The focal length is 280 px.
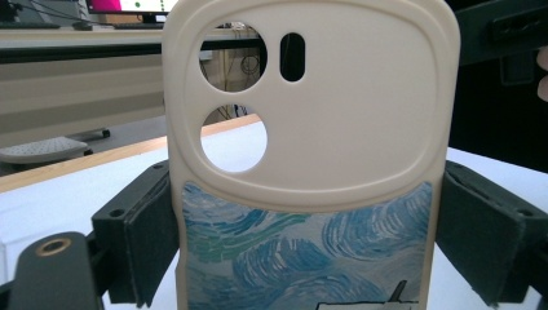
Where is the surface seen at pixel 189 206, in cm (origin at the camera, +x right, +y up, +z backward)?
(-2.3, -1.4, -7.7)

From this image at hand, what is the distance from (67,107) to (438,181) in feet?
4.970

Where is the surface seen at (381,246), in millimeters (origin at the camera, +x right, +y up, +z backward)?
(29, -25, -76)

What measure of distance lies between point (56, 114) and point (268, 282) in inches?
58.78

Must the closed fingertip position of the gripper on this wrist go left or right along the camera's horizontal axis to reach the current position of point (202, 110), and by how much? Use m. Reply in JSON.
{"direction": "left", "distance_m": 0.028}

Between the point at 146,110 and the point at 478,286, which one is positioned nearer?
the point at 478,286

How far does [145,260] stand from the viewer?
0.068 metres

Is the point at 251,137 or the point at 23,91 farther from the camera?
the point at 23,91

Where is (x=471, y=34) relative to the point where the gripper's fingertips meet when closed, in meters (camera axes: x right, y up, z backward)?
(0.079, 0.062, -0.011)

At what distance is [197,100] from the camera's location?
0.070 metres

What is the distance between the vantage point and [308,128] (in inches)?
2.85

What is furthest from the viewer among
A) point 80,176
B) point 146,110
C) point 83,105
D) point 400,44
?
point 146,110

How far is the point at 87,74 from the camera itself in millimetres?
1224

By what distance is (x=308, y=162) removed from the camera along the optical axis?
7.4 cm

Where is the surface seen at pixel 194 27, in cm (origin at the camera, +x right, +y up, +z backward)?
(-1.9, 3.0, -6.6)

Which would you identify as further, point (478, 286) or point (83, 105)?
point (83, 105)

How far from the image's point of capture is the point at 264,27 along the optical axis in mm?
66

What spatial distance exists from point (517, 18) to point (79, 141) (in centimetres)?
206.5

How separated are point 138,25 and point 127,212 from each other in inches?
70.77

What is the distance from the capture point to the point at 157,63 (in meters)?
1.397

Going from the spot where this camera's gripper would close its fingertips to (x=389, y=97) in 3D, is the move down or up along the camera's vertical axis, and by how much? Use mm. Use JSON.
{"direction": "up", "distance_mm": 22}

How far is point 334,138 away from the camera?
0.239 feet

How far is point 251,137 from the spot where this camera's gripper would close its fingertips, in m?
0.383

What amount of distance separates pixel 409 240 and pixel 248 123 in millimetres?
537

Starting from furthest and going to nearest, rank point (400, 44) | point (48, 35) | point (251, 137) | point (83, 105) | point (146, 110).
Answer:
point (146, 110), point (83, 105), point (48, 35), point (251, 137), point (400, 44)

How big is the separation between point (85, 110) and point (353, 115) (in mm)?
1514

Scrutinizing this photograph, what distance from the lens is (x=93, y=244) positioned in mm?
63
